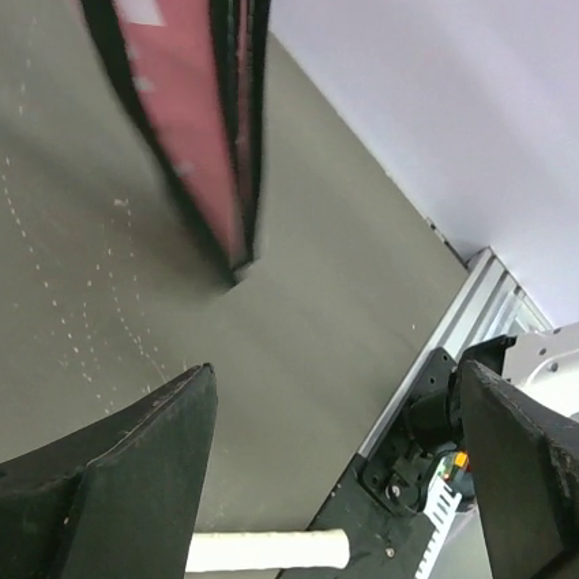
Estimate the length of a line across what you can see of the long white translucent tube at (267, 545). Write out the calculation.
True size ~ 2.7 cm
Edge pixels: (267, 533), (268, 569)
Size in pixels = sqrt((268 - 267)**2 + (569 - 533)**2) = 36 px
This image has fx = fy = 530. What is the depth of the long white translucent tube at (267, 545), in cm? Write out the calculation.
Depth = focal length * true size / size in pixels = 530 * 2.7 / 36 = 39.8 cm
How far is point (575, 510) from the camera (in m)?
0.08
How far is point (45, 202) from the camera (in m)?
0.42
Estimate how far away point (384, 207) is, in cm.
66.4
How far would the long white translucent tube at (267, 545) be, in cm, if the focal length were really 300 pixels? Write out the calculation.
Depth = focal length * true size / size in pixels = 300 * 2.7 / 36 = 22.5 cm
